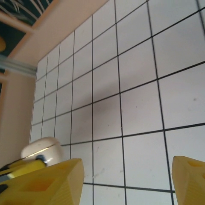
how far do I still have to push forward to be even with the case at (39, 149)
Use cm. 10.8 cm.
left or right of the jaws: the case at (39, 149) Left.
